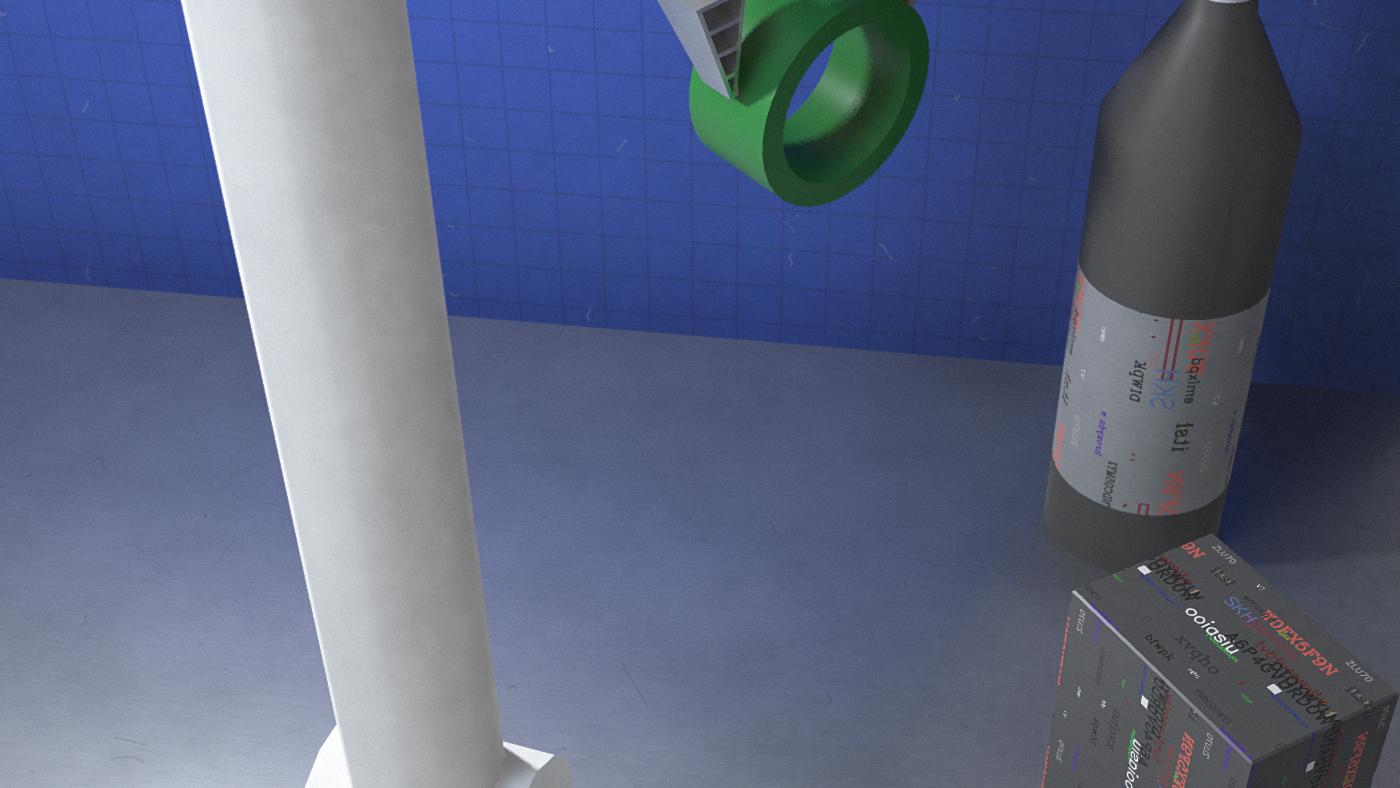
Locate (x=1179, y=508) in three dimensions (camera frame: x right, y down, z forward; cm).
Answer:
(23.2, 5.5, 91.3)

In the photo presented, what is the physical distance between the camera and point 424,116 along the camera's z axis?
3.626 feet

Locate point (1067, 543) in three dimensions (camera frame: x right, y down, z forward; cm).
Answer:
(18.5, 7.5, 95.2)

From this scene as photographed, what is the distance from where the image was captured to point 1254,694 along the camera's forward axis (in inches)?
24.85

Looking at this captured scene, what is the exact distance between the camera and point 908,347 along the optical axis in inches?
45.36

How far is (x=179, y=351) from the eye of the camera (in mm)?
1096

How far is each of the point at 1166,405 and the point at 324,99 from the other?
57.3 cm

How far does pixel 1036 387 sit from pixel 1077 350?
0.170 m

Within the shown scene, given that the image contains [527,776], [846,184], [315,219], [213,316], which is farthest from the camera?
[213,316]

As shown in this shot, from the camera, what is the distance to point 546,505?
0.984m

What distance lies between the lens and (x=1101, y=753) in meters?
0.688

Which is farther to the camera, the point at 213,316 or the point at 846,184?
the point at 213,316

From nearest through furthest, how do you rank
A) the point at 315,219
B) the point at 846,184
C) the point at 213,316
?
1. the point at 315,219
2. the point at 846,184
3. the point at 213,316

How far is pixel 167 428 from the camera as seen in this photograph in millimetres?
1038

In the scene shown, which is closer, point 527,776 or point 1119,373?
point 527,776

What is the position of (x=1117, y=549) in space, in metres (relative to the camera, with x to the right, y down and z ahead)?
(0.206, 0.077, 0.932)

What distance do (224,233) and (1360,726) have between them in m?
0.782

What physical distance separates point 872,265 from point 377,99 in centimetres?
74.7

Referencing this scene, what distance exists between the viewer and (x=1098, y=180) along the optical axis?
33.19 inches

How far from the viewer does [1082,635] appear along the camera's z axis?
2.216 feet

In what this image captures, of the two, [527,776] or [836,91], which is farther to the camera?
[836,91]

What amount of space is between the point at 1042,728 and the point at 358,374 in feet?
1.676

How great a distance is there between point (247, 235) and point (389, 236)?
3.1cm
